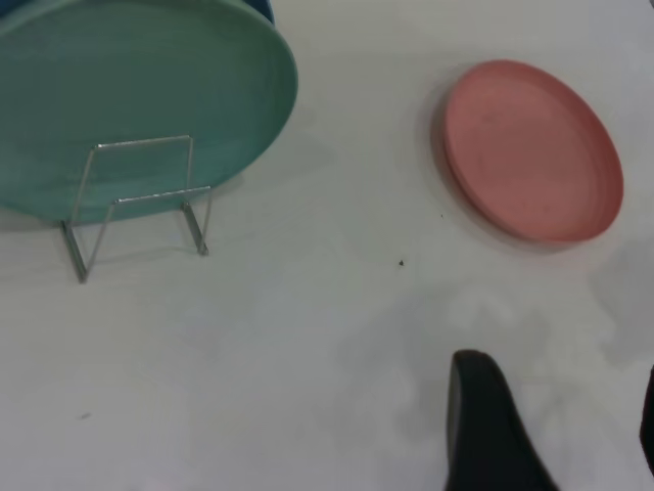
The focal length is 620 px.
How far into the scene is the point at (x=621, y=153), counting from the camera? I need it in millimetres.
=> 526 millimetres
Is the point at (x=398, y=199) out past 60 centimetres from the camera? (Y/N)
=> N
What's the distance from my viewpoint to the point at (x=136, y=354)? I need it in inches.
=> 13.2 inches
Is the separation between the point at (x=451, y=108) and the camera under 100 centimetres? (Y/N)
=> Y
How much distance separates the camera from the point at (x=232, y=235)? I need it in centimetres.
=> 38.2 centimetres
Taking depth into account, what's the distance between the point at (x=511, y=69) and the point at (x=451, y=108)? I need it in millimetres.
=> 81 millimetres
